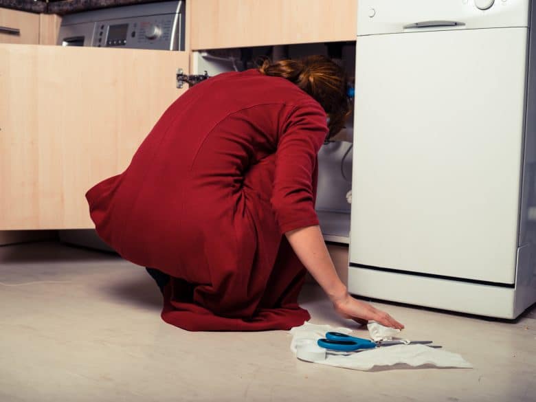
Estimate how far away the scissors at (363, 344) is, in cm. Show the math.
Edge pixels: (325, 336), (441, 347)
True size across the line of sight ≈ 23.1 cm
Apparent size = √((441 - 325)² + (347 - 336)²) = 117 px
Focal length ≈ 680 px
Distance = focal length · true size / apparent size = 680 · 23.1 / 117 = 134.3 cm
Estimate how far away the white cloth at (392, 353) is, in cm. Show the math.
Edge pixels: (292, 351), (459, 354)
True size across the line of sight ≈ 32.8 cm
Apparent size = √((459 - 292)² + (354 - 351)²) = 167 px
Distance = focal length · true size / apparent size = 680 · 32.8 / 167 = 133.6 cm
